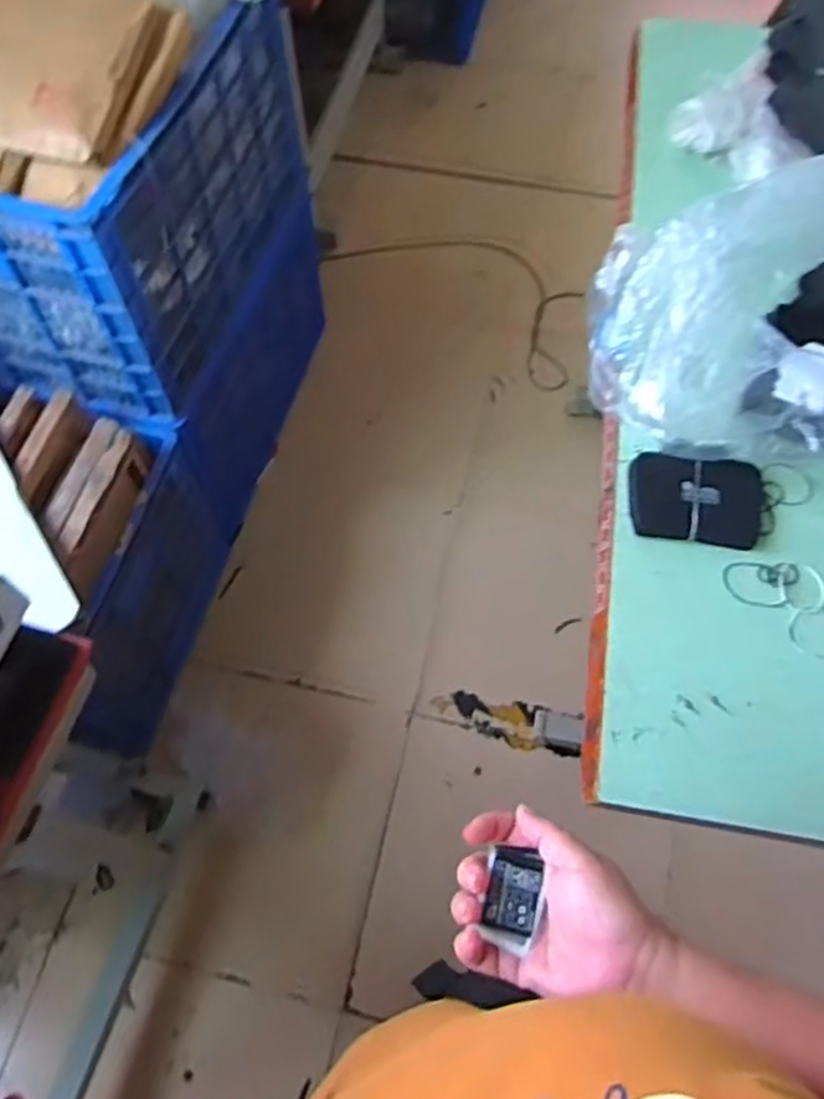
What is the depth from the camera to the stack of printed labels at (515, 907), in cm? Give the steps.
Edge pixels: (522, 847), (506, 952)
Actual span across the view ≈ 6.5 cm
Span in pixels = √((522 − 506)² + (952 − 847)²) = 106 px
Focal length ≈ 760 px
Depth = focal length × actual span / span in pixels = 760 × 6.5 / 106 = 46.6 cm
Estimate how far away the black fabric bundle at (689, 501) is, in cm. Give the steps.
Edge pixels: (627, 490), (767, 509)
Actual span across the view ≈ 14.7 cm
Span in pixels = √((767 − 627)² + (509 − 490)²) = 141 px
Depth = focal length × actual span / span in pixels = 760 × 14.7 / 141 = 79.2 cm
